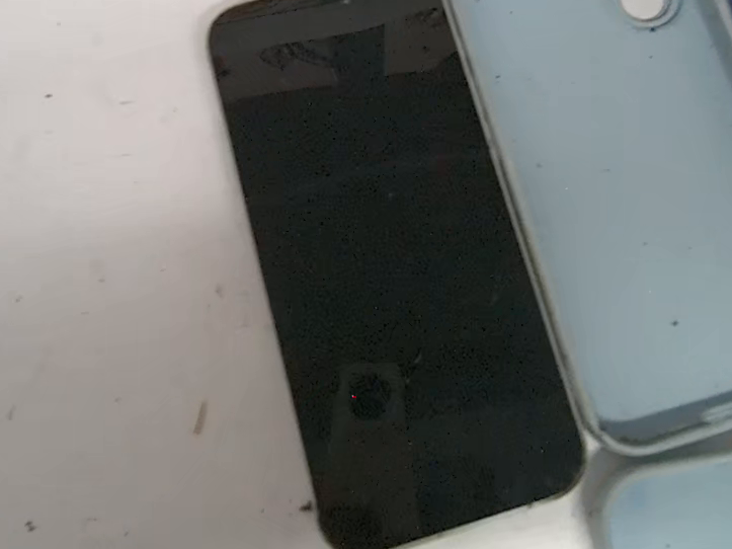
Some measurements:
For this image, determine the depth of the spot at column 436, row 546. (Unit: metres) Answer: Approximately 0.179 m.
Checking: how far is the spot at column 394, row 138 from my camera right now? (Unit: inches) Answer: Approximately 7.5 in.
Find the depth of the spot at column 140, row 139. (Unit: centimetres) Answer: Approximately 20.0 cm.
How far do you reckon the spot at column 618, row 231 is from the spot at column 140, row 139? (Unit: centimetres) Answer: Approximately 14.0 cm.
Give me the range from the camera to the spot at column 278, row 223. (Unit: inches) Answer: Approximately 7.3 in.
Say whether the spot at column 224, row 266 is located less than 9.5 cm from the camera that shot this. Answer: No.
